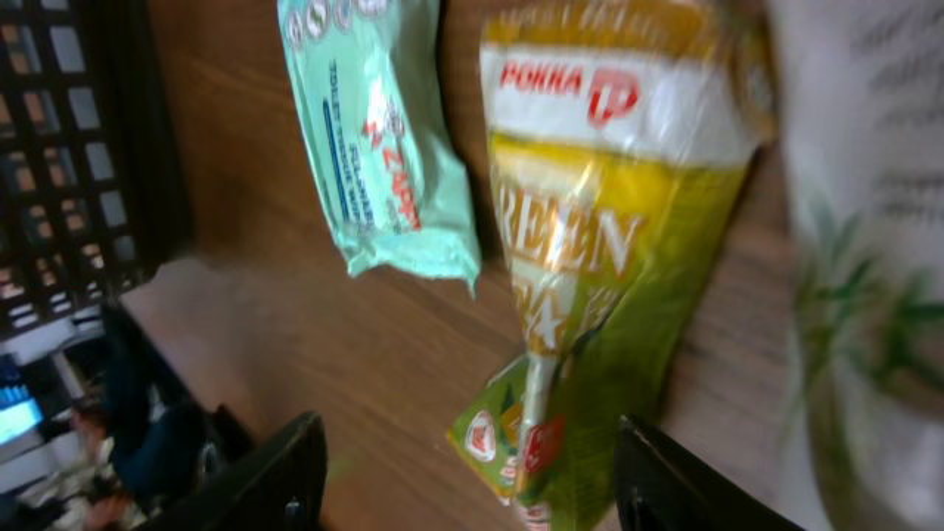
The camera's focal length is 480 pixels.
Prompt: What's the move from fingertips to the mint wipes pack at pixel x=388, y=170, per gripper axis? Roughly is fine.
Response: 27 mm to the left; 33 mm up; 88 mm forward

Prompt: What lateral offset separates the packet at pixel x=624, y=81 from the gripper's fingertips? Roughly is fine.
Response: 29 mm to the right

Prompt: Along the gripper's forward direction, how far do the fingertips have left to the packet at pixel x=624, y=81? Roughly is fine.
Response: Approximately 22 mm

